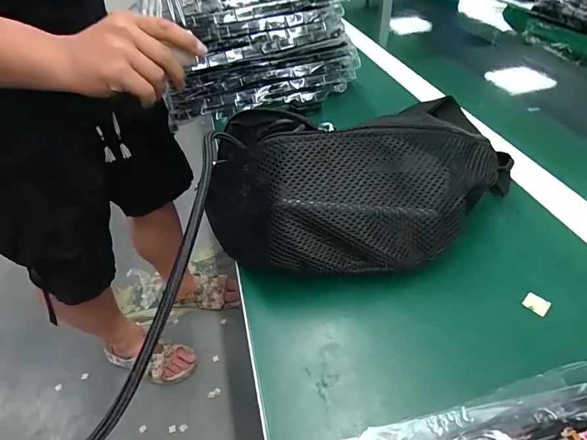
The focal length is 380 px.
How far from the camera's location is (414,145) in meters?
0.299

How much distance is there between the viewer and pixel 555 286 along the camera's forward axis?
30.0cm

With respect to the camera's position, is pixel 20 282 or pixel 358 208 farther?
pixel 20 282

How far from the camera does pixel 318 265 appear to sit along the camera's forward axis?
0.980ft

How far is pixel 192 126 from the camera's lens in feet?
1.897

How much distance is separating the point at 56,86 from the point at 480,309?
46.7 cm

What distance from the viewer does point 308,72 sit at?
21.70 inches

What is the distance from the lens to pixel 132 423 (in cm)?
90.4

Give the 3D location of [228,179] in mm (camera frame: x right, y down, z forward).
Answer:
(-58, -36, 333)

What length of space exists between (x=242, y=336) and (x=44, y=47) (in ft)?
2.816

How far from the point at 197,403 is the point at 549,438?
3.099 ft

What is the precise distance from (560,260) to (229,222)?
11.26 inches

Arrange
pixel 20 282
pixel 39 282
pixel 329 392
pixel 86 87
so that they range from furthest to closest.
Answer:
pixel 20 282 > pixel 39 282 > pixel 86 87 > pixel 329 392

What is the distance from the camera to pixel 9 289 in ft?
4.090

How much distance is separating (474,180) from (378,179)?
0.257ft

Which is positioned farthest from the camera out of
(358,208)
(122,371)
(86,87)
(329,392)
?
(122,371)

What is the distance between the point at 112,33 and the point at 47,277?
51.8 centimetres

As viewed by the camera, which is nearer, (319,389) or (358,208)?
(319,389)

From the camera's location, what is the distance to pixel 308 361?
0.271m

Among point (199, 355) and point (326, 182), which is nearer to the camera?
point (326, 182)

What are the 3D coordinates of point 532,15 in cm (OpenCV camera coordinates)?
(53.0, -45.3, 83.2)

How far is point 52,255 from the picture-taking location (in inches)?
26.05

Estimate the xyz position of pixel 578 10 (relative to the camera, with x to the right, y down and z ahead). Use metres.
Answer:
(0.555, -0.406, 0.731)
